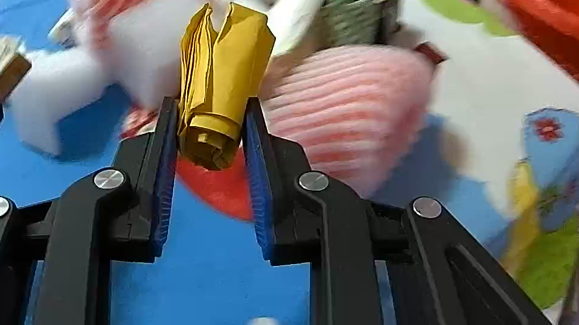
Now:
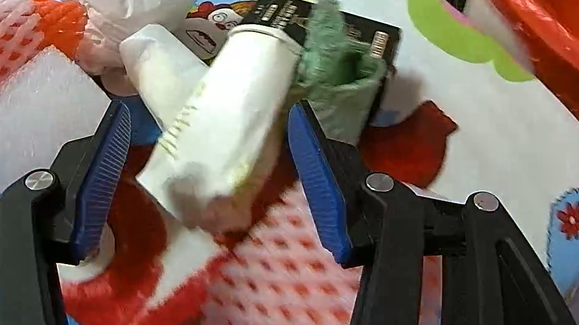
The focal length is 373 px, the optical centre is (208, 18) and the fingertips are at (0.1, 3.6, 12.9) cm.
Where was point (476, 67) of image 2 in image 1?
[467, 26]
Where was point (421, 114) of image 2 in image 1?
[420, 49]
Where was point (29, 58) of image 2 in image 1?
out of view
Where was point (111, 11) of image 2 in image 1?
out of view
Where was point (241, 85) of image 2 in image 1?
[293, 3]
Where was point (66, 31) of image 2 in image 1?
out of view
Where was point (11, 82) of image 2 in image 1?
out of view
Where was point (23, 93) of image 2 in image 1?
[160, 6]
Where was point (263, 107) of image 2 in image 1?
[304, 14]
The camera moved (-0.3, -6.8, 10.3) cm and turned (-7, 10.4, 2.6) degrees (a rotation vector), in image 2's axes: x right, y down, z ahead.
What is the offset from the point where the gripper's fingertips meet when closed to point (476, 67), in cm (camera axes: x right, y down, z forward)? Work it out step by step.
Match in image 1: (467, 26)
Lens distortion: large, but it has little effect on this depth
With the camera's turn undone = (467, 26) rotated by (7, -10.4, -2.6) degrees = (377, -28)
Parallax in x = 377 − 476 = -99 px
Pixels from centre = 377 − 208 = 169 px
Depth = (focal length × move right − pixels from centre × move ahead) / parallax = (373 × (-0.3) − 169 × 10.3) / (-99) = (-111.9 − 1740.7) / (-99) = -1852.6 / (-99) = 18.7 cm
Right of the camera ≈ 16.7 cm
Down from the camera ≈ 3.1 cm
From the fingertips = (right, down, depth) − fingertips = (16.7, 3.1, 18.7) − (0.1, 3.6, 12.9) = (16.6, -0.5, 5.8) cm
Would the fingertips close on that exact spot? no
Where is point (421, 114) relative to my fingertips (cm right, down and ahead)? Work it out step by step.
Match in image 1: (420, 49)
Lens distortion: too large to triangulate
Depth ≈ 17.9 cm
Right of the camera ≈ 12.0 cm
Down from the camera ≈ 5.4 cm
From the fingertips = (right, down, depth) − fingertips = (12.0, 5.4, 17.9) − (0.1, 3.6, 12.9) = (11.9, 1.8, 5.0) cm
Would the fingertips close on that exact spot? no
